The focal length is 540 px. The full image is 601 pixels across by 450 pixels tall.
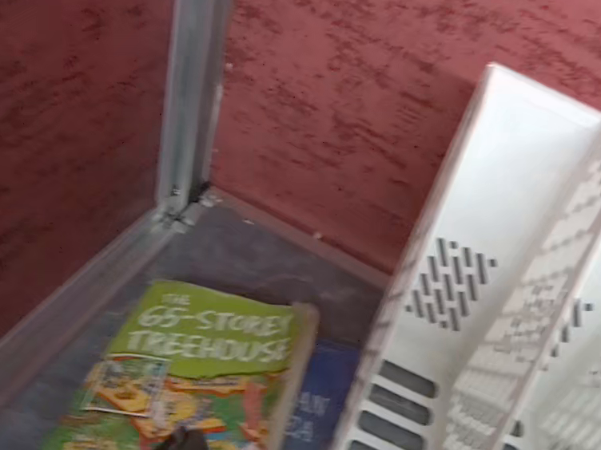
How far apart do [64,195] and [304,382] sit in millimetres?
228

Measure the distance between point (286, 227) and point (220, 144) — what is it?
104 millimetres

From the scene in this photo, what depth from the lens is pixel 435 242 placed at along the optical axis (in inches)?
15.76

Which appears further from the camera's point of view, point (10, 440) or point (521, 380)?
point (10, 440)

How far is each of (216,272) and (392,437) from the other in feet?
0.655

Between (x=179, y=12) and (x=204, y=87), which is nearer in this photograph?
(x=179, y=12)

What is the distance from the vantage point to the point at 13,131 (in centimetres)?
39.1

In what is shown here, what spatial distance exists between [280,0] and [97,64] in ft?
0.480

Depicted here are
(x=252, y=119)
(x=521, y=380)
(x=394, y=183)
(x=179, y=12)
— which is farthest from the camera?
(x=252, y=119)

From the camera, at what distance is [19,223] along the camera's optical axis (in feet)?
1.452

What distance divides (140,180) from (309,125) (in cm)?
16.4

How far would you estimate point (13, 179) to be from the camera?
1.361 feet

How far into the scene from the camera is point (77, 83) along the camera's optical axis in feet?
1.369

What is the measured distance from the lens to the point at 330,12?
443 millimetres

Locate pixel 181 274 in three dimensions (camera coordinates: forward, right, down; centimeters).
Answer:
(50.7, -9.3, 3.6)

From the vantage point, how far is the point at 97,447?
0.370 m

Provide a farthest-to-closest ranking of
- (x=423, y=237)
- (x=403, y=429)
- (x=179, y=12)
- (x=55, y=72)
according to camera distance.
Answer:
(x=179, y=12), (x=403, y=429), (x=55, y=72), (x=423, y=237)

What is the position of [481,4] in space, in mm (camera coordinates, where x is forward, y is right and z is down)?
(379, 137, -159)

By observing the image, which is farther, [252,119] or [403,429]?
[252,119]

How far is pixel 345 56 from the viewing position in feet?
1.507

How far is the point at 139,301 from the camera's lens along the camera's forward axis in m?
0.481

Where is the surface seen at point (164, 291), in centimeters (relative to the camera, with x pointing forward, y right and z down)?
(44.9, -9.4, 4.3)

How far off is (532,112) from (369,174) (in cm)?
22.2
